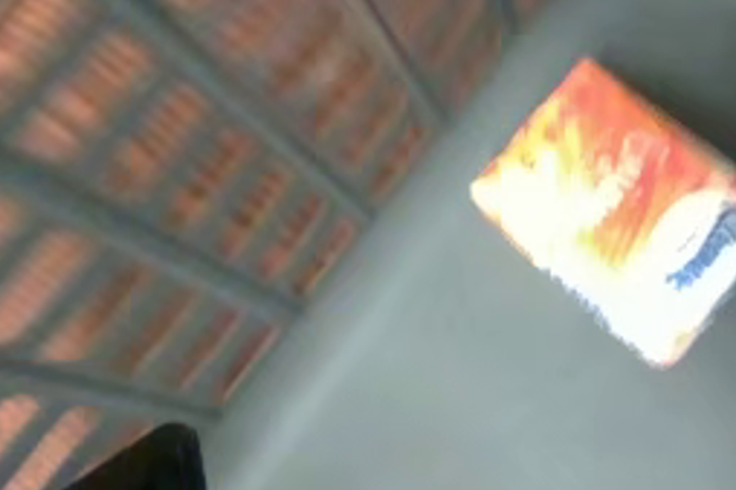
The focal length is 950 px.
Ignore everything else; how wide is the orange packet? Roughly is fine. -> Around 0.07 meters
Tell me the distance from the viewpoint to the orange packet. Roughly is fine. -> Around 0.26 meters
